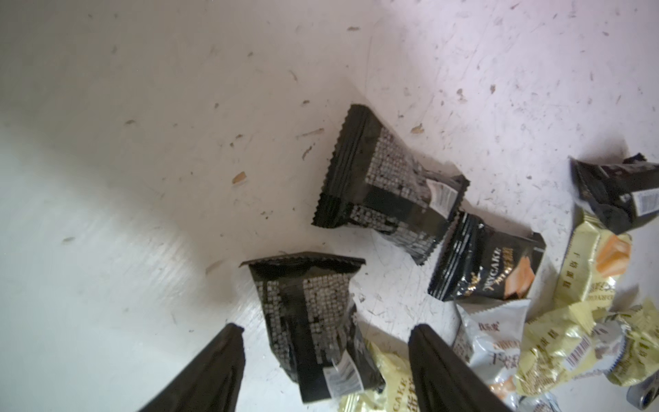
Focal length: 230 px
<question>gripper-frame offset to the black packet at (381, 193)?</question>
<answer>Right 2.2 centimetres, then up 4.8 centimetres, then forward 2.7 centimetres.</answer>
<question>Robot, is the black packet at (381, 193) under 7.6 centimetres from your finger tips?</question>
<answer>Yes.</answer>
